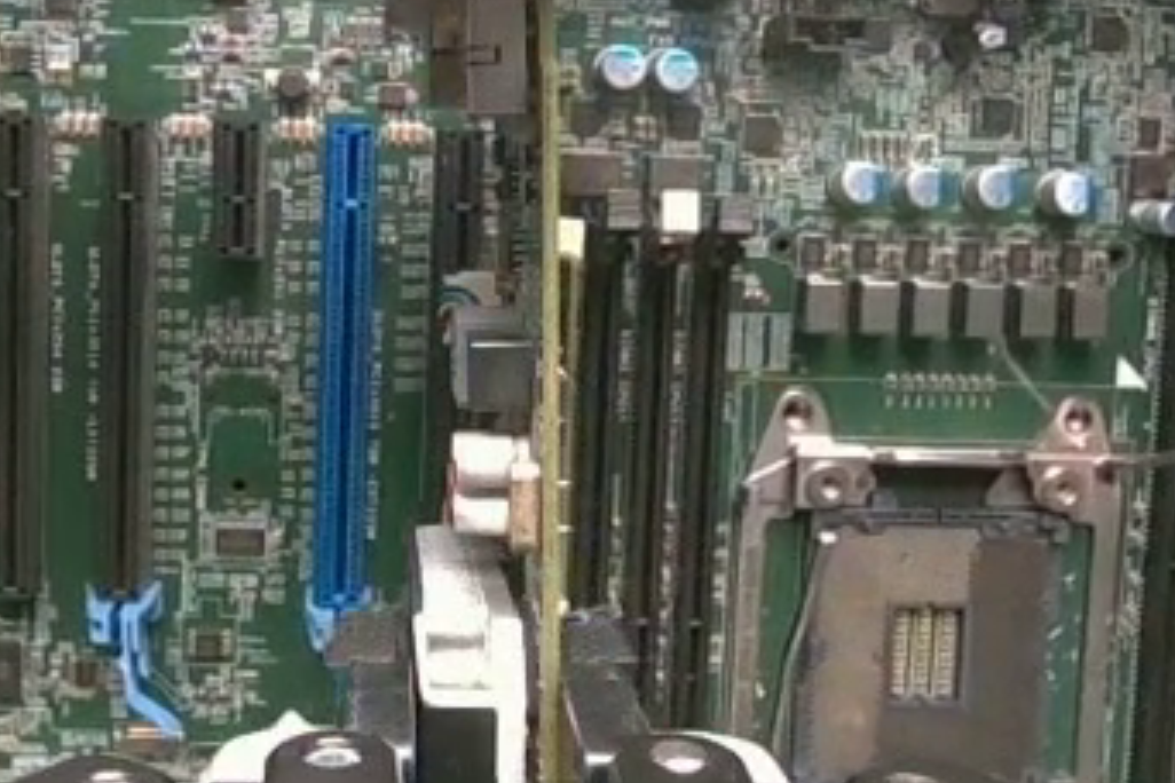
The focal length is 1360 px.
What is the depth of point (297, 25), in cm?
25.3
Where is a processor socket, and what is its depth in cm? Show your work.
Position in the image: (919, 626)
Edges: (731, 588), (1119, 607)
Size in pixels = sqrt((1119 - 731)^2 + (607 - 588)^2) = 388 px
Physical size: about 7.8 cm
Distance from the camera = focal length * physical size / size in pixels = 1360 * 7.8 / 388 = 27.3 cm
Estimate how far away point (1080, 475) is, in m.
0.259
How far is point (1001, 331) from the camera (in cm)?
25.8
